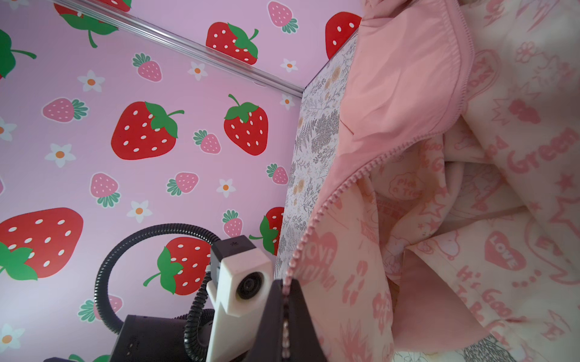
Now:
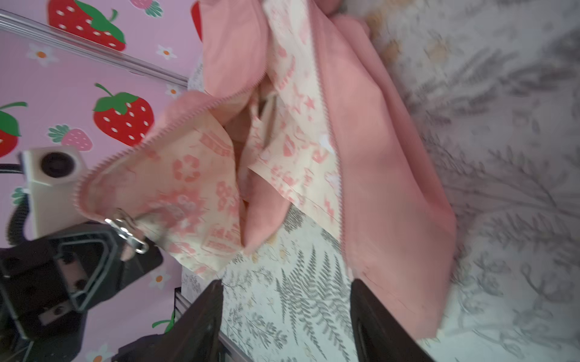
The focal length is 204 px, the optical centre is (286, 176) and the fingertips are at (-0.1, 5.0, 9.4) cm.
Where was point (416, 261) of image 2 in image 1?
out of view
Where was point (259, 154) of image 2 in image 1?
[435, 238]
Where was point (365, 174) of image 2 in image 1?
out of view
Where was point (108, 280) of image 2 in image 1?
out of view
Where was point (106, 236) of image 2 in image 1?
out of view
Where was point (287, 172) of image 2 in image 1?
[494, 290]
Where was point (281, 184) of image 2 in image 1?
[478, 303]
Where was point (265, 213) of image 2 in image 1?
[428, 317]
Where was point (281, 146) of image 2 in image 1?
[482, 243]
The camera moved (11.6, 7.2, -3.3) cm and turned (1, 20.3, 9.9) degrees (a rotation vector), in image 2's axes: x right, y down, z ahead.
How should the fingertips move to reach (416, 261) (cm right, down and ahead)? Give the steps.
In image 1: out of view, so can't triangulate
Estimated depth ≈ 13.0 cm
Right of the camera ≈ 8.3 cm
Down from the camera ≈ 5.1 cm
Offset = (right, down, depth) - fingertips = (8.3, 5.1, 13.0) - (-0.1, 5.0, 9.4) = (8.4, 0.1, 3.6) cm
If I closed now, would that point be between the fingertips? no
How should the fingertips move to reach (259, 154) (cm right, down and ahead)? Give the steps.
In image 1: (435, 238)
Lens distortion: small
With the camera's turn undone = (435, 238) rotated by (-1, -20.3, -9.9) degrees = (351, 215)
Parallax in x = 351 - 259 = 92 px
Pixels from centre = 351 - 286 = 65 px
Depth = (focal length * move right - pixels from centre * move ahead) / parallax = (204 * 11.6 - 65 * (-3.3)) / 92 = (2366.4 - (-214.5)) / 92 = 2580.9 / 92 = 28.1 cm
Right of the camera ≈ -3.6 cm
Down from the camera ≈ -2.9 cm
Offset = (right, down, depth) - fingertips = (-3.6, -2.9, 28.1) - (-0.1, 5.0, 9.4) = (-3.5, -7.9, 18.7) cm
If I closed now, would that point be between the fingertips? no
